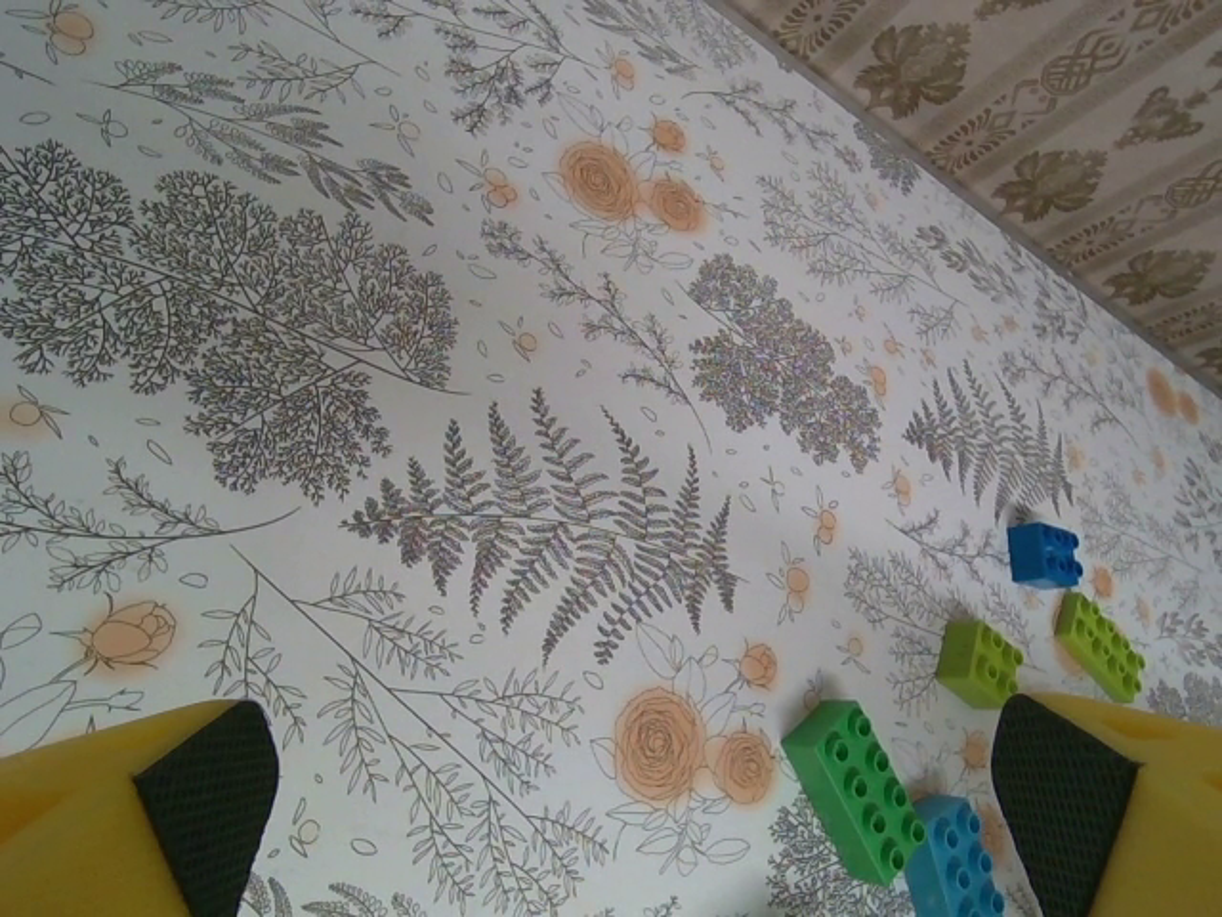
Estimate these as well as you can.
If this photo were cropped to just its right half, would most of the lime-green studded brick near (978, 663) survive the crop? Answer: yes
From the camera's view, which side of the blue brick near (1041, 549) should I push, left or right, to slide it toward the green toy block near (850, 784)? Answer: right
If you swept your eyes up from the bottom edge of the picture, which of the green toy block near (850, 784) or the blue brick near (1041, 549) would you come to first? Answer: the green toy block
If objects in the photo were listed from top to bottom, which of the green toy block near (850, 784) or the blue brick near (1041, 549) would come later? Answer: the green toy block
Would the green toy block near (850, 784) be left of centre in a horizontally flipped copy of this image? Answer: yes
